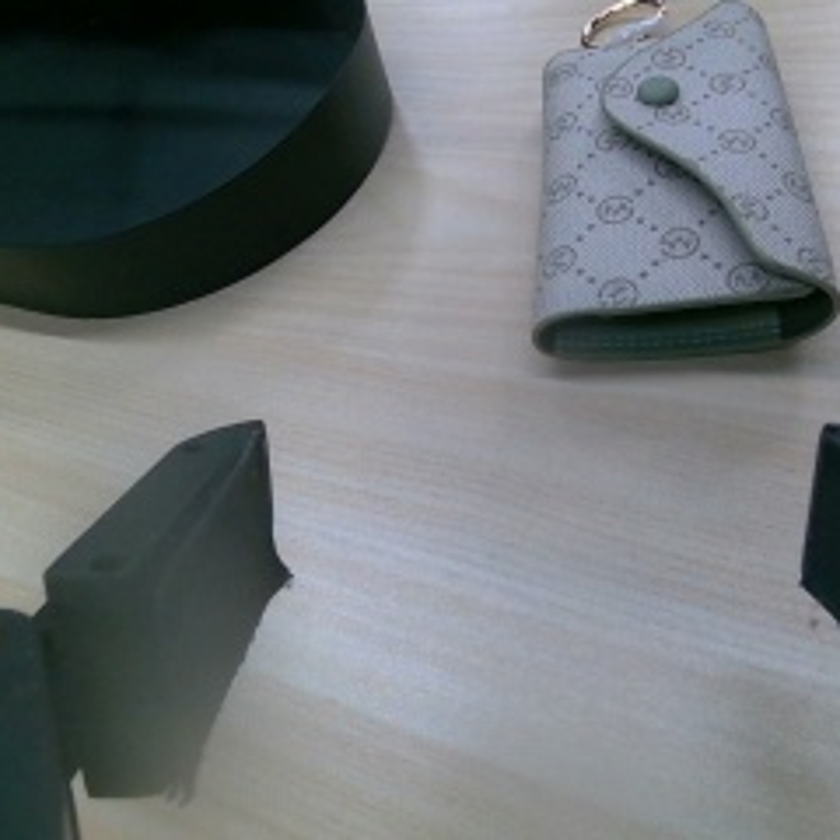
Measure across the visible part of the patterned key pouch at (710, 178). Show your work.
True span ~ 6.1 cm
Edges: (544, 178), (806, 178)
Apparent span = 806 - 544 = 262 px
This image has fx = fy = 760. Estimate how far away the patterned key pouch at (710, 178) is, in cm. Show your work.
Distance from the camera = focal length * true span / apparent span = 760 * 6.1 / 262 = 17.7 cm
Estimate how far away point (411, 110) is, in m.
0.253
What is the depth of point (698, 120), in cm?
18.1
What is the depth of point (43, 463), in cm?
19.7
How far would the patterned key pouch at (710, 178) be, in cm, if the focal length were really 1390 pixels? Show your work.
Distance from the camera = focal length * true span / apparent span = 1390 * 6.1 / 262 = 32.4 cm
